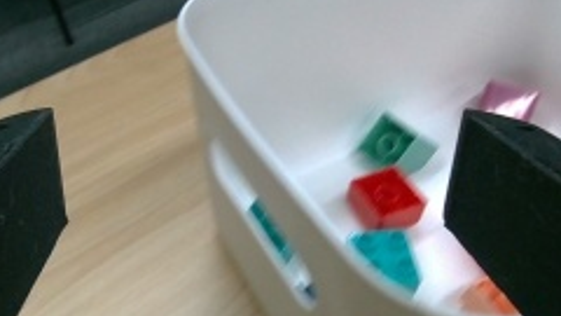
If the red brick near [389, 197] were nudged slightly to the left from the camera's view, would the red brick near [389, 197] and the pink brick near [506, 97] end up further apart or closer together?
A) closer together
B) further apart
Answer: B)
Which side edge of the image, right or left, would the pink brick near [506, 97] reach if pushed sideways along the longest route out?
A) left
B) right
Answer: A)
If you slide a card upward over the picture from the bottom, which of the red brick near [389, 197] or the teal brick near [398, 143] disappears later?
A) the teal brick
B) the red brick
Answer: A)
